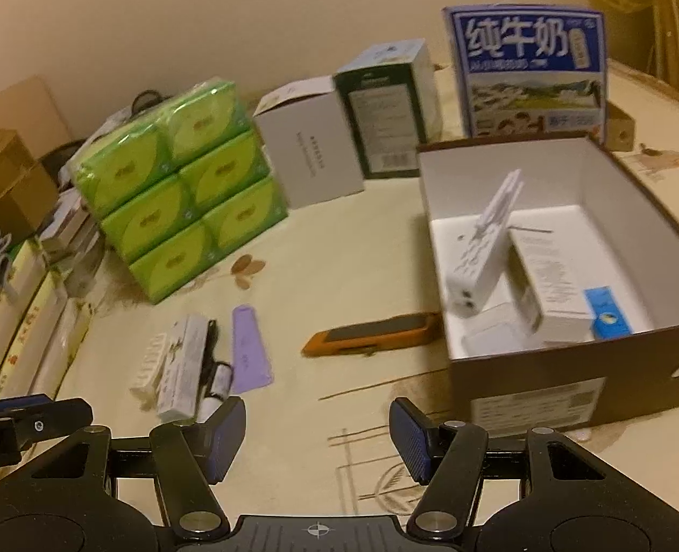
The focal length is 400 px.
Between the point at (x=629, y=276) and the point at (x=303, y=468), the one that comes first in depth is the point at (x=303, y=468).
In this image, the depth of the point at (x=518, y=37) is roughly 432 millimetres.
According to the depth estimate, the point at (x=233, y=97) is 533 millimetres from the camera.
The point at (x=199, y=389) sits 408 millimetres from the camera.
